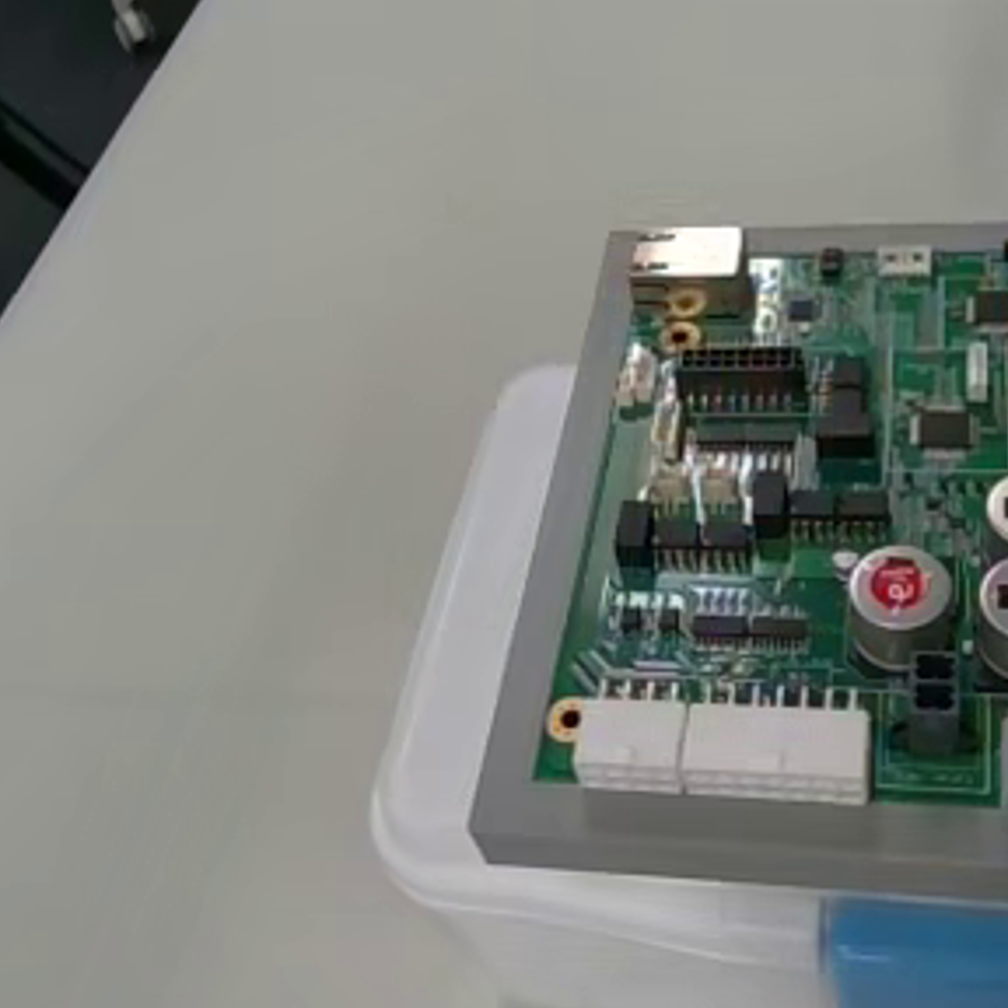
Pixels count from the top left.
Check the length of the white connector seen at (820, 754). (Unit: cm) Answer: approx. 3.2 cm
How wide is the white connector seen at (820, 754) from the gripper's point of view in cm? Answer: approx. 1.7 cm
Where along the depth axis is the white connector seen at (820, 754), counting from the camera in cm? Answer: approx. 23.2 cm
